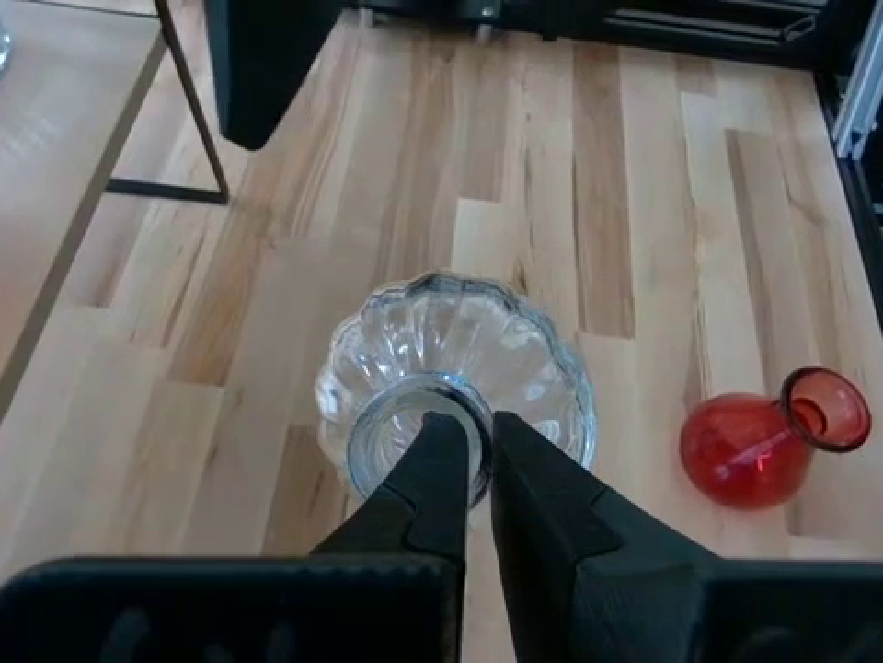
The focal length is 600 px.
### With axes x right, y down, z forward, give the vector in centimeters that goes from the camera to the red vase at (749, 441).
(17.5, 5.7, 32.4)

